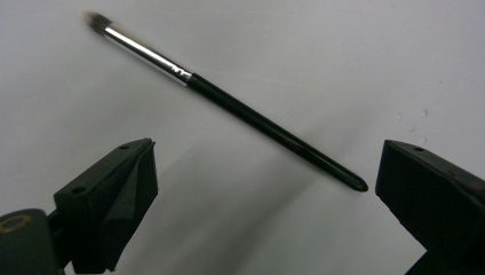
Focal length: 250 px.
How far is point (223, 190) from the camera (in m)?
0.122
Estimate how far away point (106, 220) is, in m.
0.063
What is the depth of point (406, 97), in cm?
13.2
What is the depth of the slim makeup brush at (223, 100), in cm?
12.2
